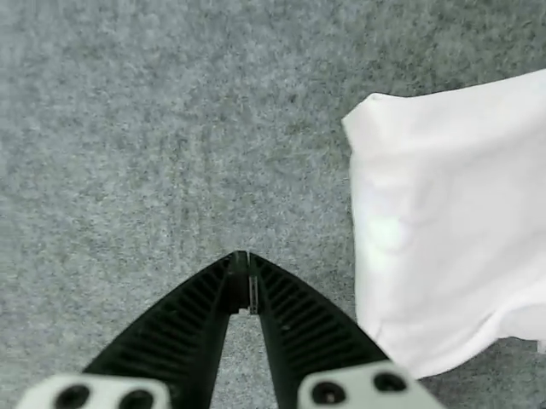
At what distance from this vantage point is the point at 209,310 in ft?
0.341

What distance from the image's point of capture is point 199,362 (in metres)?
0.086

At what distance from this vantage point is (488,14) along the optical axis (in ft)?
0.556

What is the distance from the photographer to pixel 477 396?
9.68 inches

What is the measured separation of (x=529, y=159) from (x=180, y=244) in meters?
0.174

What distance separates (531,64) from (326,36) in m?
0.094

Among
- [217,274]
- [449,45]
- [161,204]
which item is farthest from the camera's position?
[161,204]

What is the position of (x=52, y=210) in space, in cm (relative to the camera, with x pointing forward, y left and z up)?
(20.8, 11.2, -0.5)

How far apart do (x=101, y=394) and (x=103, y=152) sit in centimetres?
14.6

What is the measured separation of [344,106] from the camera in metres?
0.183

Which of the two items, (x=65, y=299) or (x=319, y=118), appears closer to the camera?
(x=319, y=118)

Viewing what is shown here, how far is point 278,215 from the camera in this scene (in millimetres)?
203

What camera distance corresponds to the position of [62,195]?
20.4 centimetres

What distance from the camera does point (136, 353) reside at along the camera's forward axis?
86 millimetres

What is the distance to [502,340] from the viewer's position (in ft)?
0.747

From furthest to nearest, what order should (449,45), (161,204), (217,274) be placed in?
(161,204)
(449,45)
(217,274)

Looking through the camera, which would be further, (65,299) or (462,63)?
(65,299)

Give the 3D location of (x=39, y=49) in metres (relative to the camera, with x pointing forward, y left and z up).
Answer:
(0.178, 0.102, 0.069)

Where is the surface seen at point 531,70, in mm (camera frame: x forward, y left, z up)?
(177, -122, 60)

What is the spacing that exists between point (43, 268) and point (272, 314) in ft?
0.575

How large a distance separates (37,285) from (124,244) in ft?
0.199

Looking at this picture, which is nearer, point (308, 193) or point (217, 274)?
point (217, 274)

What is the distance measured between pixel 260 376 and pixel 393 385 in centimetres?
18.3
